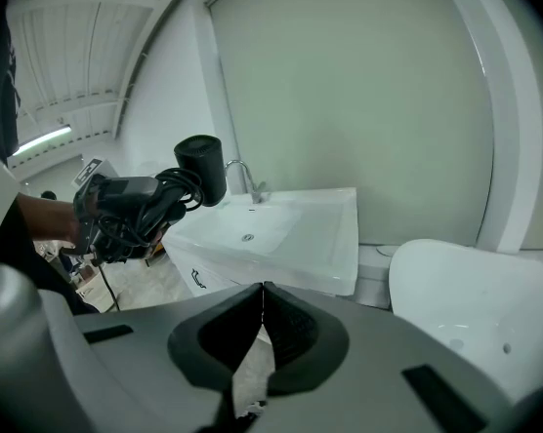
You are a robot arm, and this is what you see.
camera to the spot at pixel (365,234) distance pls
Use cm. About 75.4 centimeters
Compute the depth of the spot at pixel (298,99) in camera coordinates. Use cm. About 62.6 centimeters
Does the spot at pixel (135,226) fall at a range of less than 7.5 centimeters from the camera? Nope
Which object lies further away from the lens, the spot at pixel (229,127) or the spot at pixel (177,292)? The spot at pixel (177,292)
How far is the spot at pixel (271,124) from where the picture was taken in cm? About 75.3 centimeters
